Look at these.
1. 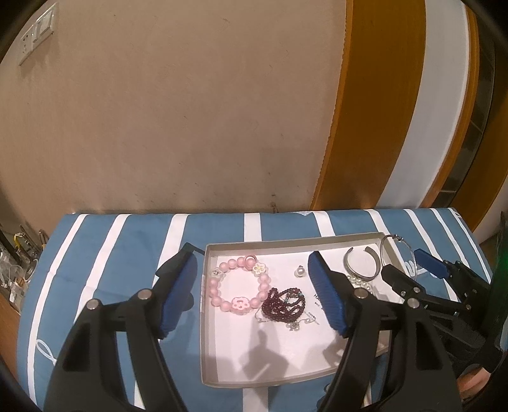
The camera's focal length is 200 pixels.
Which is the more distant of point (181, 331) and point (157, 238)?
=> Of point (181, 331) and point (157, 238), the one with the larger depth is point (157, 238).
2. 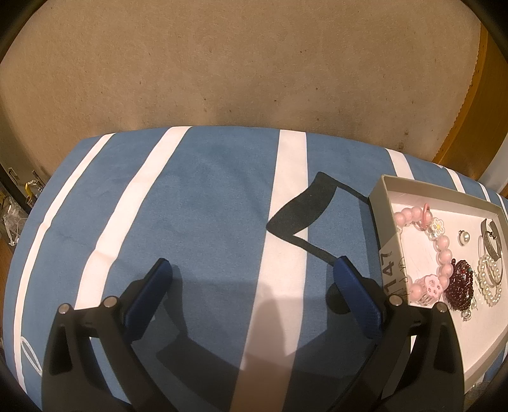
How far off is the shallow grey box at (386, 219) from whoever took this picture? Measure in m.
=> The distance between the camera and the shallow grey box at (386, 219) comes out to 0.110 m.
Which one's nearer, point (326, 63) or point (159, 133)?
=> Out of point (326, 63) and point (159, 133), closest to the camera is point (326, 63).
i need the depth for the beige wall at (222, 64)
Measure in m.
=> The image puts the beige wall at (222, 64) at a depth of 0.180 m.
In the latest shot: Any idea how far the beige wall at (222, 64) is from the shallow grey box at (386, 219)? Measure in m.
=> distance from the beige wall at (222, 64) to the shallow grey box at (386, 219) is roughly 0.227 m
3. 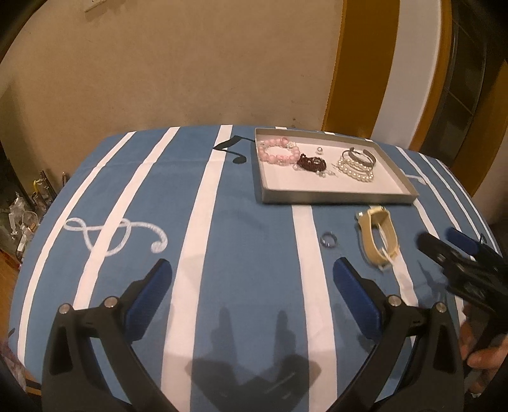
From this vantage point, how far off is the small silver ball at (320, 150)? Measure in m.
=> As far as I can tell, the small silver ball at (320, 150) is 0.364 m from the camera.
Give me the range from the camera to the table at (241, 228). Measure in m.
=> The z-distance from the camera to the table at (241, 228) is 0.233 m.
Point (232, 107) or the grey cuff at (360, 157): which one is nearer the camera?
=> Looking at point (232, 107) and the grey cuff at (360, 157), what sits nearer the lens is the grey cuff at (360, 157).
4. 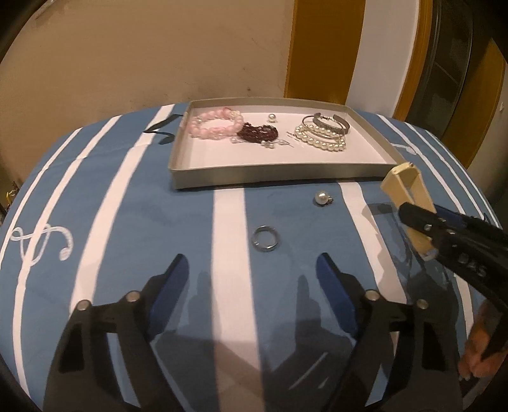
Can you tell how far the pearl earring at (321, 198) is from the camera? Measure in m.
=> From where the picture was taken, the pearl earring at (321, 198) is about 0.177 m away.
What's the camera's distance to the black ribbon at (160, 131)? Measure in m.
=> The distance between the camera and the black ribbon at (160, 131) comes out to 0.265 m.
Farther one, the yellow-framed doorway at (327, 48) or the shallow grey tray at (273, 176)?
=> In terms of distance to the camera, between the yellow-framed doorway at (327, 48) and the shallow grey tray at (273, 176) the larger belongs to the yellow-framed doorway.
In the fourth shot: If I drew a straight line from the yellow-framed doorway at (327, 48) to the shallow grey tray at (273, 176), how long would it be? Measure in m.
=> The 3D distance between the yellow-framed doorway at (327, 48) and the shallow grey tray at (273, 176) comes to 0.366 m.
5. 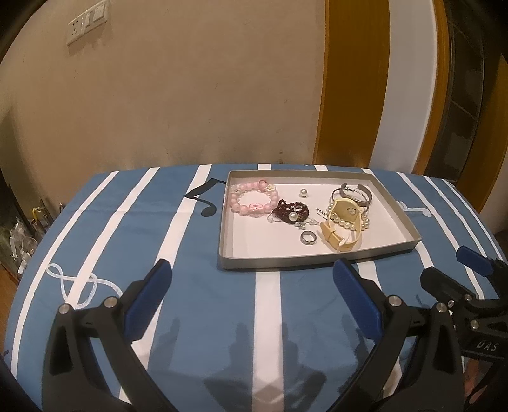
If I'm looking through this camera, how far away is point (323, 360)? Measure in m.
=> Relative to the camera, point (323, 360) sits at a depth of 0.136 m.
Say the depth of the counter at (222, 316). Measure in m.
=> From where the picture was taken, the counter at (222, 316) is about 0.177 m away.
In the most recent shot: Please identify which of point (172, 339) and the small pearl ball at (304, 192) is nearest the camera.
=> Of point (172, 339) and the small pearl ball at (304, 192), nearest the camera position is point (172, 339).
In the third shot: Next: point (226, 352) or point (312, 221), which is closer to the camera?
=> From the camera's viewpoint, the closer of point (226, 352) and point (312, 221) is point (226, 352).
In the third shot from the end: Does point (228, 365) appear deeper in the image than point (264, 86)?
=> no
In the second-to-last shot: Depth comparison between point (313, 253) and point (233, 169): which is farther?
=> Comparing point (233, 169) and point (313, 253), the more distant object is point (233, 169).
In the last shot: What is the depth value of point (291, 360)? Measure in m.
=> The distance between the camera and point (291, 360) comes out to 0.140 m.
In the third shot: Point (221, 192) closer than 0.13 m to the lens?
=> no
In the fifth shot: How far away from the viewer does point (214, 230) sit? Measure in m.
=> The image puts point (214, 230) at a depth of 0.272 m.
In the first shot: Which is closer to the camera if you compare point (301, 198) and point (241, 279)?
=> Comparing how far point (301, 198) and point (241, 279) are from the camera, the nearer is point (241, 279).
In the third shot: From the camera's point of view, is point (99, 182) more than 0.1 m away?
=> yes
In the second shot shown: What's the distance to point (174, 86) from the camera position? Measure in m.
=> The distance from the camera to point (174, 86) is 0.207 m.
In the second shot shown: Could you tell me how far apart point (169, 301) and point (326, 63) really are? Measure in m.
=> The estimated distance from point (326, 63) to point (169, 301) is 0.263 m.
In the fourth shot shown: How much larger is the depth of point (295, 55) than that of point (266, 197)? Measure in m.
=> Depth-wise, point (295, 55) exceeds point (266, 197) by 0.132 m.
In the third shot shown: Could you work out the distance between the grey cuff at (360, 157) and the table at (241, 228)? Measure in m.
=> The straight-line distance between the grey cuff at (360, 157) and the table at (241, 228) is 0.328 m.
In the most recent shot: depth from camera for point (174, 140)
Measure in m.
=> Point (174, 140) appears at a camera distance of 0.435 m.
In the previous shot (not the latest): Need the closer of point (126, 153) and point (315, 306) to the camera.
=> Looking at point (126, 153) and point (315, 306), what sits nearer the lens is point (315, 306).
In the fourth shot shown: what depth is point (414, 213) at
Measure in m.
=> Point (414, 213) lies at roughly 0.116 m from the camera.
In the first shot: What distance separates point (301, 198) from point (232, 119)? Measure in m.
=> Going straight from point (301, 198) to point (232, 119) covers 0.209 m.
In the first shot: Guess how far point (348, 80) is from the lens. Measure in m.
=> Looking through the camera, point (348, 80) is about 0.213 m away.
